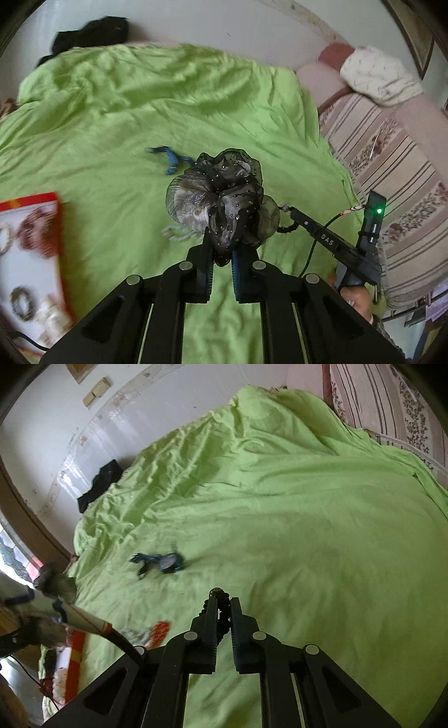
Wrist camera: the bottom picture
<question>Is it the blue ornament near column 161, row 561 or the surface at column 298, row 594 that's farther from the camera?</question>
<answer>The blue ornament near column 161, row 561</answer>
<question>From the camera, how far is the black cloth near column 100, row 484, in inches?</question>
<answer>23.1 inches</answer>
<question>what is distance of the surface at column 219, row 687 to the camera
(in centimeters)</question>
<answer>12.5 centimeters</answer>
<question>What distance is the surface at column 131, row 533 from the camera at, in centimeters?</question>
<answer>44.4 centimeters</answer>
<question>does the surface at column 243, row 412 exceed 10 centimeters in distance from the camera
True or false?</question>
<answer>True</answer>
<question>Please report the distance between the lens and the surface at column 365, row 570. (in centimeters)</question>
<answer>11.9 centimeters</answer>
